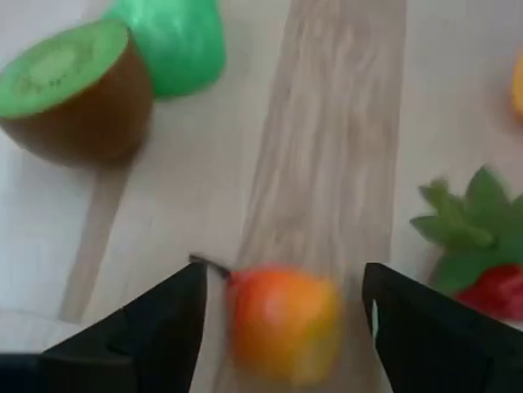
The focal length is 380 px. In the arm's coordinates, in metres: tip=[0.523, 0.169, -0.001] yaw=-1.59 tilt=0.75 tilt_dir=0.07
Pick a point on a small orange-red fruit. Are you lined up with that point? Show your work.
Small orange-red fruit: pixel (283, 323)
Going straight down, the gripper lands at: (286, 276)
Error right in the image ≈ -0.002 m
Error up in the image ≈ -0.013 m
Image right, in the arm's axes = (cos(yaw), sin(yaw)) = (cos(-1.59), sin(-1.59)) = (-0.019, -1.000)
Image up, in the arm's axes = (-sin(yaw), cos(yaw)) = (1.000, -0.019)
Move = error right · image right + error up · image up = -0.002 · (-0.019, -1.000) + (-0.013) · (1.000, -0.019) = (-0.013, 0.002) m
Target = tip + move = (0.523, 0.169) + (-0.013, 0.002) = (0.510, 0.171) m
Length of the move = √((-0.013)² + 0.002²) = 0.013 m
Lined up (within 0.02 m)? 0.013 < 0.02, so yes
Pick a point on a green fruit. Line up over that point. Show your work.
Green fruit: pixel (168, 42)
Going straight down, the gripper lands at: (286, 276)
Error right in the image ≈ -0.038 m
Error up in the image ≈ 0.079 m
Image right, in the arm's axes = (cos(yaw), sin(yaw)) = (cos(-1.59), sin(-1.59)) = (-0.019, -1.000)
Image up, in the arm's axes = (-sin(yaw), cos(yaw)) = (1.000, -0.019)
Move = error right · image right + error up · image up = -0.038 · (-0.019, -1.000) + 0.079 · (1.000, -0.019) = (0.080, 0.036) m
Target = tip + move = (0.523, 0.169) + (0.080, 0.036) = (0.603, 0.205) m
Length of the move = √(0.080² + 0.036²) = 0.088 m
Already lined up (within 0.02 m)? 0.088 ≥ 0.02, so no
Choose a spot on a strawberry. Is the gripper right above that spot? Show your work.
Strawberry: pixel (495, 258)
Going straight down, the gripper lands at: (286, 276)
Error right in the image ≈ 0.049 m
Error up in the image ≈ -0.001 m
Image right, in the arm's axes = (cos(yaw), sin(yaw)) = (cos(-1.59), sin(-1.59)) = (-0.019, -1.000)
Image up, in the arm's axes = (-sin(yaw), cos(yaw)) = (1.000, -0.019)
Move = error right · image right + error up · image up = 0.049 · (-0.019, -1.000) + (-0.001) · (1.000, -0.019) = (-0.002, -0.049) m
Target = tip + move = (0.523, 0.169) + (-0.002, -0.049) = (0.521, 0.120) m
Length of the move = √((-0.002)² + (-0.049)²) = 0.049 m
Lined up (within 0.02 m)? 0.049 ≥ 0.02, so no
